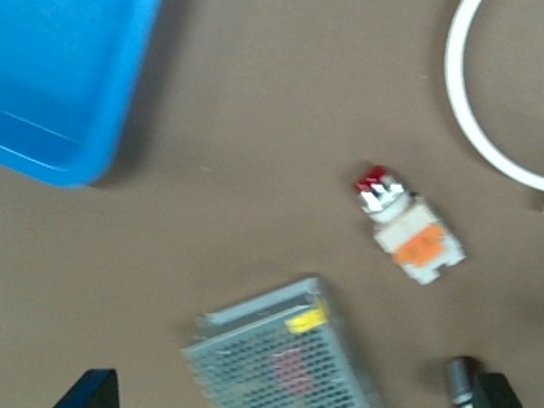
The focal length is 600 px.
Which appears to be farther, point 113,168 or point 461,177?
point 113,168

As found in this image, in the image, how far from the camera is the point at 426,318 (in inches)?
16.65

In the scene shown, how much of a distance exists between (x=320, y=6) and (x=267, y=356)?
233 mm

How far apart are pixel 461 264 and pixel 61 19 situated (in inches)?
12.53

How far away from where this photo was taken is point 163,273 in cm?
45.2

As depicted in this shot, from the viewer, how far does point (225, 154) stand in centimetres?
41.8

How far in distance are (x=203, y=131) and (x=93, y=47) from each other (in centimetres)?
9.2

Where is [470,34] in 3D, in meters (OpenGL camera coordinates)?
(0.125, 0.107, -0.365)

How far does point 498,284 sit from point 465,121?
12.3 centimetres

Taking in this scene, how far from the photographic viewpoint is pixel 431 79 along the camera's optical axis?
1.241 feet

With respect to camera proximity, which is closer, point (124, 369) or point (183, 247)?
point (183, 247)

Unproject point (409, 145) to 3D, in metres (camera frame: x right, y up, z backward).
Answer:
(0.092, 0.039, -0.392)

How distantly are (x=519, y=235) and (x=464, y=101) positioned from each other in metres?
0.105

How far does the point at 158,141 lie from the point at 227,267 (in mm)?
101

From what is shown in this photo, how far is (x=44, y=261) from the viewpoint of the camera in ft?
1.532

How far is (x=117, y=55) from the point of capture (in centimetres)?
38.3

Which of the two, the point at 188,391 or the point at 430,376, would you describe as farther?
the point at 188,391

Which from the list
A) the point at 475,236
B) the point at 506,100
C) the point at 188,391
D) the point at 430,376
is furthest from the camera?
the point at 188,391

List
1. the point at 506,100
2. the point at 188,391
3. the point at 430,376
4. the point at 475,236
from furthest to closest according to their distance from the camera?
the point at 188,391, the point at 430,376, the point at 475,236, the point at 506,100

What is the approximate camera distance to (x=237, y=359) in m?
0.417

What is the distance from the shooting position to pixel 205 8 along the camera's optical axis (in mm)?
393

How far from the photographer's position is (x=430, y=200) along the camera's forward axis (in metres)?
0.400

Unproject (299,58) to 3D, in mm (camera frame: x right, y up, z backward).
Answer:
(19, 95, -390)
